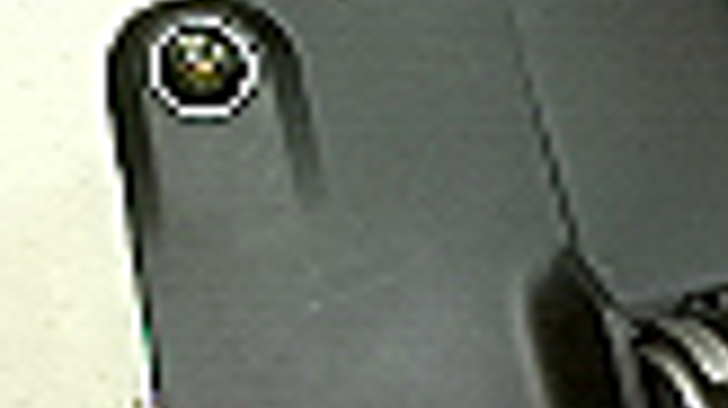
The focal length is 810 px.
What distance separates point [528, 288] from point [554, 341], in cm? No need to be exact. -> Around 3 cm, point to point.
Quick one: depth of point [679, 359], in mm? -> 339 mm, roughly.
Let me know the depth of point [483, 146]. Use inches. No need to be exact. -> Looks like 18 in.
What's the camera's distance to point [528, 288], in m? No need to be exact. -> Somewhere near 0.42 m.
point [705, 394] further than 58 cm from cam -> no
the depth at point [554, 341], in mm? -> Close to 413 mm.
